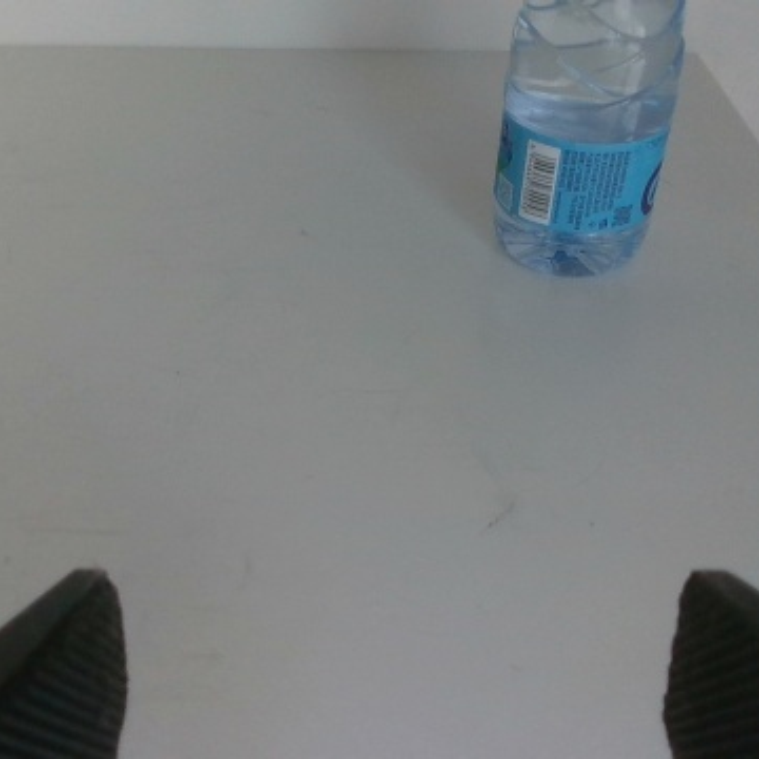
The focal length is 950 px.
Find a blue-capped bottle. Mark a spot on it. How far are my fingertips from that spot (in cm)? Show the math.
Where the fingertips would meet: at (404, 631), depth ≈ 11.9 cm
Blue-capped bottle: at (597, 49), depth ≈ 33.9 cm
Ahead = object depth − fingertip depth = 33.9 − 11.9 = 22.0 cm
Right of the fingertips ≈ 8.1 cm
Down from the fingertips ≈ -14.8 cm
Total distance = √(ahead² + right² + down²) = √(22.0² + 8.1² + (-14.8)²) = 27.7 cm
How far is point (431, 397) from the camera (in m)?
0.339
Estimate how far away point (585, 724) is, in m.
0.241
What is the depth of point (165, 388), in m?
0.342
